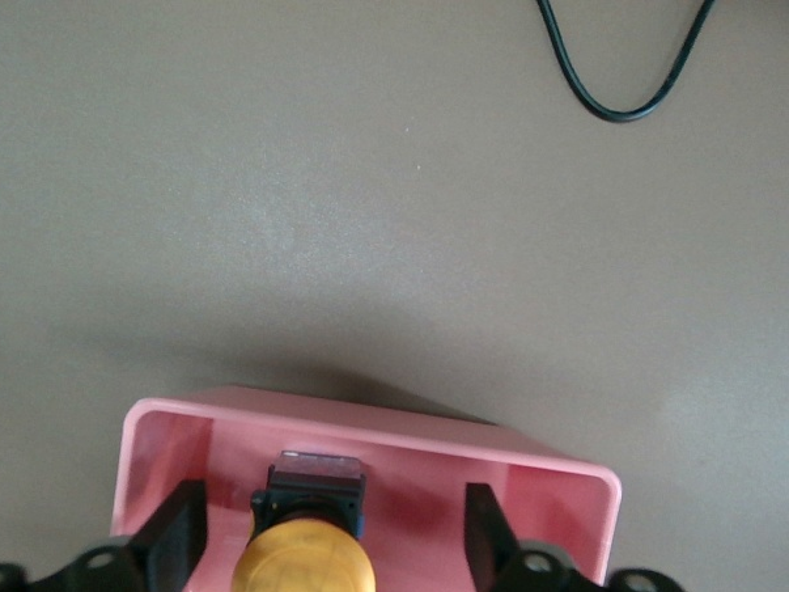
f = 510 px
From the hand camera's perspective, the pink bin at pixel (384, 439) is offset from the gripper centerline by twenty-four millimetres up.
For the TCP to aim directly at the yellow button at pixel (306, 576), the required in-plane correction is seven millimetres left and four millimetres down.
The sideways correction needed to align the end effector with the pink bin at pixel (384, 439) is fourteen millimetres right.
